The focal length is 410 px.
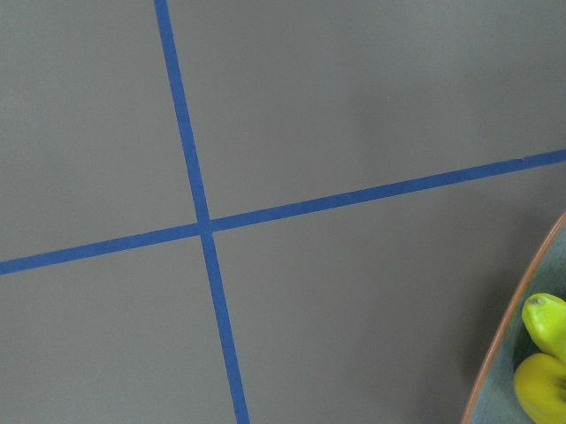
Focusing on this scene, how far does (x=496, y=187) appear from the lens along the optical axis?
1.120 feet

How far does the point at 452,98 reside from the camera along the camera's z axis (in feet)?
1.122

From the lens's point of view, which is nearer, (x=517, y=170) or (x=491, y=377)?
(x=491, y=377)

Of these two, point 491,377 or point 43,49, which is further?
point 43,49

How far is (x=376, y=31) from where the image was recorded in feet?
1.117

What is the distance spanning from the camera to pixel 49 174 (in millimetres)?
325

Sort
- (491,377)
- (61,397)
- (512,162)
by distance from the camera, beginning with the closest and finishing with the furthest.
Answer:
(491,377) → (61,397) → (512,162)

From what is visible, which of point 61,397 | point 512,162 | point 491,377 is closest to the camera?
point 491,377

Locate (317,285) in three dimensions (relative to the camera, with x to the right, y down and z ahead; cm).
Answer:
(2.8, 5.8, 33.3)

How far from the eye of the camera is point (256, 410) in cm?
32.8

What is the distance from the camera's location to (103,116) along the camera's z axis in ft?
1.076

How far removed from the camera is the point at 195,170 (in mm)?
330

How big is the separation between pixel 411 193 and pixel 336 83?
109 mm

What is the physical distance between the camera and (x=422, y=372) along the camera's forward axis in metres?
0.334

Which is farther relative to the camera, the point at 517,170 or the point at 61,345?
the point at 517,170

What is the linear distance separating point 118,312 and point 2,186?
0.135 m

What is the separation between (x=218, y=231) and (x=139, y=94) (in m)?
0.128

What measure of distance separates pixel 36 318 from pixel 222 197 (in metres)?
0.174

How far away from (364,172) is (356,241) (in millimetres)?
57

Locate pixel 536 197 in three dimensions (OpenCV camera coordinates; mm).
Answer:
(212, -14, 343)

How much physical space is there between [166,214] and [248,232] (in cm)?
6.7

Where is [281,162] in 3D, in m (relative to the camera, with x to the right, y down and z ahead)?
(-0.001, -0.042, 0.334)

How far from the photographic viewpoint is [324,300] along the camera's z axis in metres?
0.333
